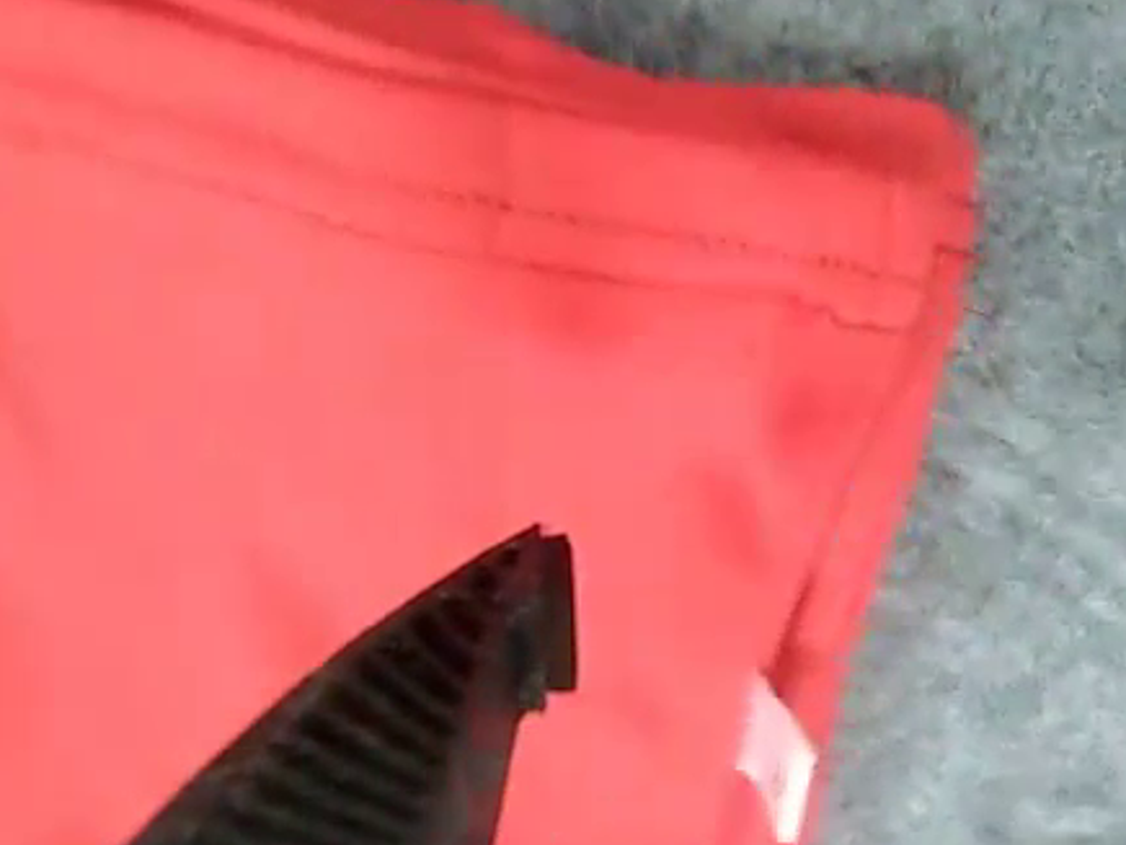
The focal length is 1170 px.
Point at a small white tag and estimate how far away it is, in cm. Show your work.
Position in the image: (773, 758)
Opposite edges: (737, 755), (813, 767)
Size in pixels = √((813 − 737)² + (767 − 755)²) = 77 px
Real size ≈ 1.2 cm
Depth = focal length × real size / size in pixels = 1170 × 1.2 / 77 = 18.2 cm
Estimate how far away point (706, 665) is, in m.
0.186
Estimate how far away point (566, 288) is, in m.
0.156
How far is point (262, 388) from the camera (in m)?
0.170
